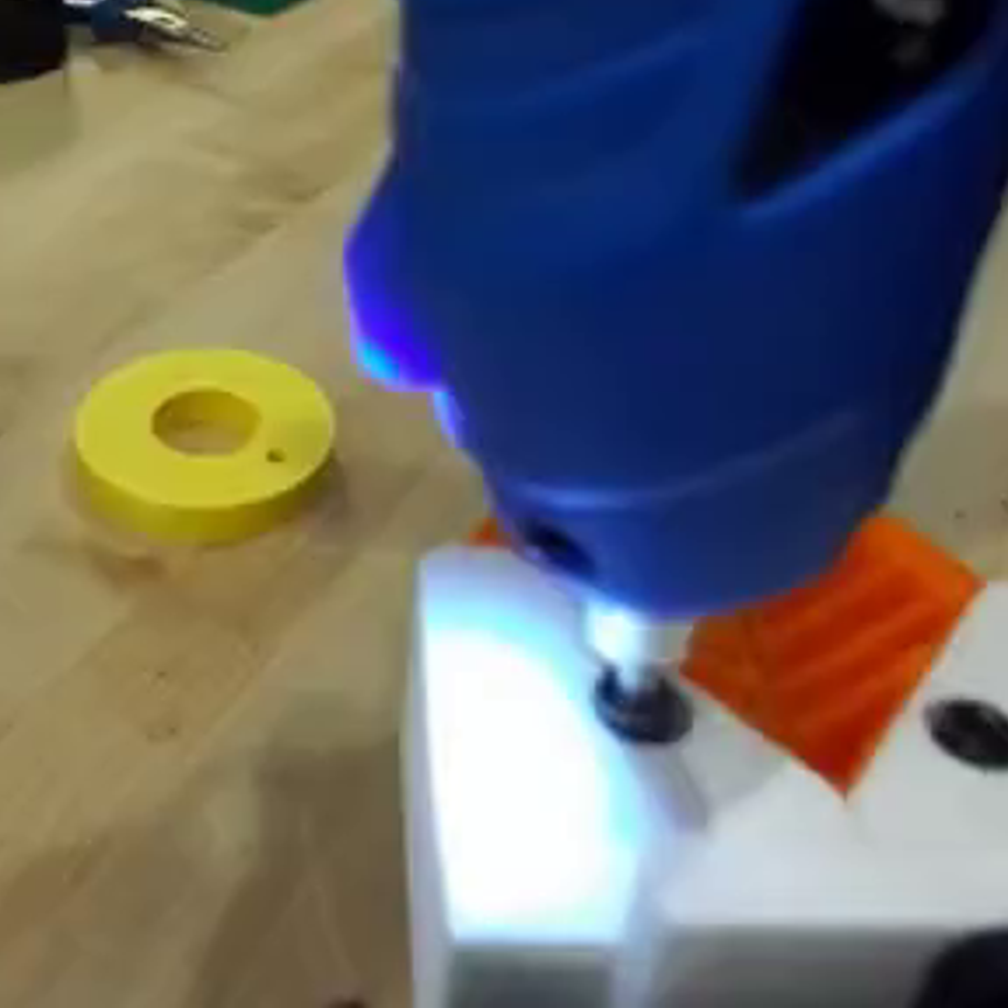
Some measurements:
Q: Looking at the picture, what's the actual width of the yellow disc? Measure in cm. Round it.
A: The yellow disc measures 8 cm across.
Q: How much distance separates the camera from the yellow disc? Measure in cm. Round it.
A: The yellow disc has a depth from the camera of 45 cm.
